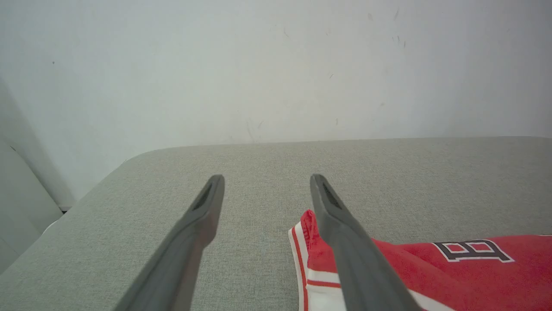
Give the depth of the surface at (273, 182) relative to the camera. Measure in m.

0.337 m

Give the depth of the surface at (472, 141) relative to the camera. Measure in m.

0.426 m

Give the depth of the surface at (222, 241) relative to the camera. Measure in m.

0.245 m

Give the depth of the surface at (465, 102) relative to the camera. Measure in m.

0.593 m

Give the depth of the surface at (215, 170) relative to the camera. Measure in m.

0.390 m

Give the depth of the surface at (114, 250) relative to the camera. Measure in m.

0.252 m

